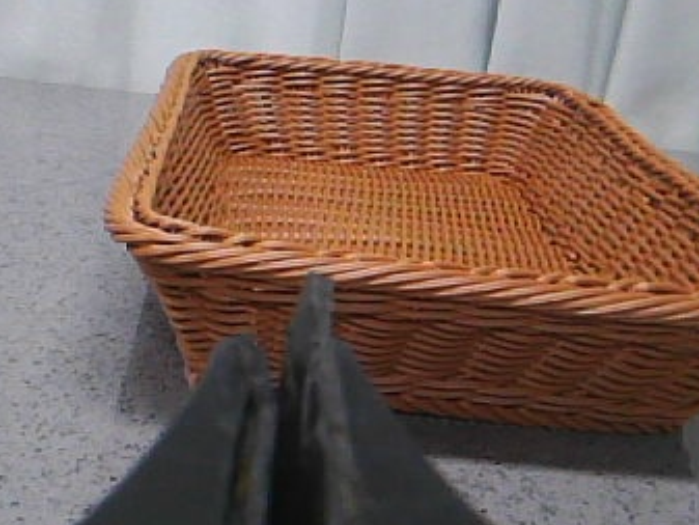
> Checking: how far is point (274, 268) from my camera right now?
29.3 cm.
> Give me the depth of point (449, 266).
It's roughly 30.3 cm from the lens.
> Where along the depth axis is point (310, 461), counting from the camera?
The depth is 9.6 cm.
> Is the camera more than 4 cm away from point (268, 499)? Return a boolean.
true
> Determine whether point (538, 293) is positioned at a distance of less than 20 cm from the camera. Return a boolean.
false
